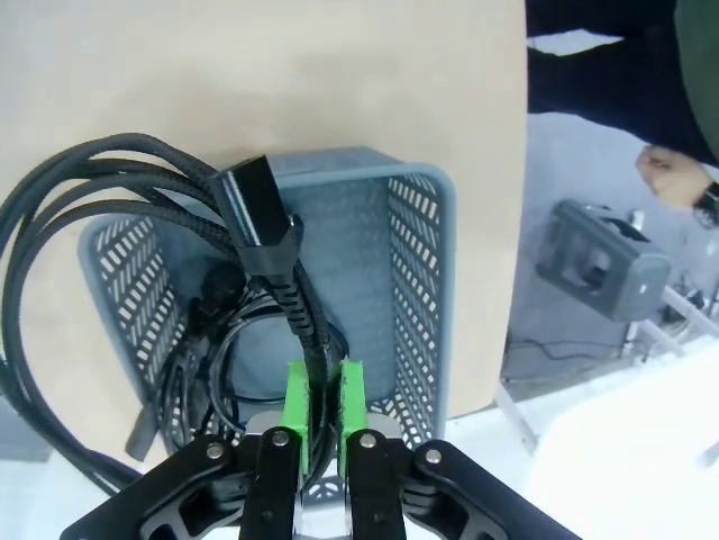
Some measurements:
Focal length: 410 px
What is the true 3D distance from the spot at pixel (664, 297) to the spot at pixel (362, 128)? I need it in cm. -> 159.8 centimetres
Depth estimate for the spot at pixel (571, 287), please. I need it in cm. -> 136.9 centimetres
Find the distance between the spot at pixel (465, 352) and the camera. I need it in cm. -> 45.3 centimetres
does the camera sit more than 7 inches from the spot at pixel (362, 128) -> yes
